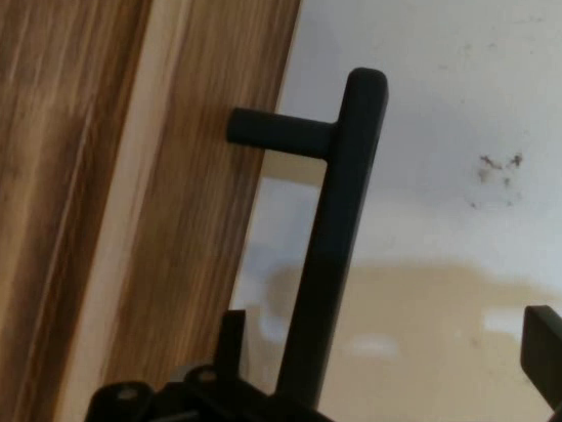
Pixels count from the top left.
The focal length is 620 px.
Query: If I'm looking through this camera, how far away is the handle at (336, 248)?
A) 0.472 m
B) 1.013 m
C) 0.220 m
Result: C)
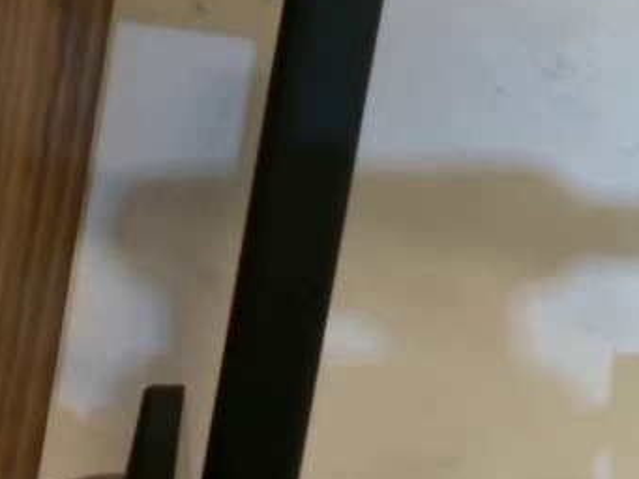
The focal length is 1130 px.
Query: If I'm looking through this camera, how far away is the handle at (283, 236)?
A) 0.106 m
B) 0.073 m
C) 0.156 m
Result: C)
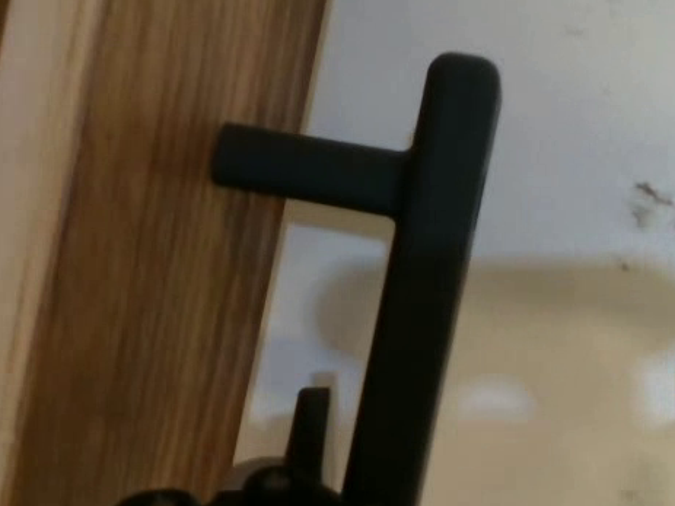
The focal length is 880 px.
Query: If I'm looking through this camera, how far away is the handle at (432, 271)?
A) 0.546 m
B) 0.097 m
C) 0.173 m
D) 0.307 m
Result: C)
